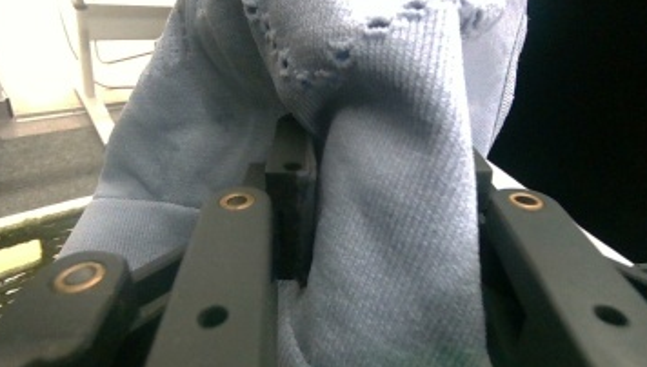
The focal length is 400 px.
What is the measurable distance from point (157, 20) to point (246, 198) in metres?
1.913

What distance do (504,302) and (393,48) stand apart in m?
0.052

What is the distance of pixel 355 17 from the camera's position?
3.01 inches

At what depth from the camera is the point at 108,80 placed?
181.1cm

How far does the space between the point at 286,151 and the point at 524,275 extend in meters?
0.052

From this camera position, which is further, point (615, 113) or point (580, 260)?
point (615, 113)

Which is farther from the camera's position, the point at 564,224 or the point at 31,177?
the point at 31,177

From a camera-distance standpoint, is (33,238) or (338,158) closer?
(338,158)

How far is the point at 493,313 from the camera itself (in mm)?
72

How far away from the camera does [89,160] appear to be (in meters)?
1.399

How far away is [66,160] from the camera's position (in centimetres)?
136.8

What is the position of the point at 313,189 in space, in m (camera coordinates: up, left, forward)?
(-0.001, 0.002, 0.083)

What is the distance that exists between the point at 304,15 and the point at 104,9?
5.936 feet

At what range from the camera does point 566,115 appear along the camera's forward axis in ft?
4.007

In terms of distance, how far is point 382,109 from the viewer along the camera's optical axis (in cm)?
7.7

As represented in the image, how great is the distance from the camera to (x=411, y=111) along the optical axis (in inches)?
2.92

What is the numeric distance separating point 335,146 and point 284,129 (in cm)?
1.8

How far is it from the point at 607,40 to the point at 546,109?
256 mm

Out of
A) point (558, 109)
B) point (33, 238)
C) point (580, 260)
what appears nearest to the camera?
point (580, 260)

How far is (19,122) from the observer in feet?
4.732

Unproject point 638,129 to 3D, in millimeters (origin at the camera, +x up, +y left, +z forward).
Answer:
(146, -861, 1047)

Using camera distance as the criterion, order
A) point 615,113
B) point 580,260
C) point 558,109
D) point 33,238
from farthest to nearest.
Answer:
point 558,109 → point 615,113 → point 33,238 → point 580,260

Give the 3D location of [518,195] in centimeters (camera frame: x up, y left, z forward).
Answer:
(-0.2, -4.0, 8.0)
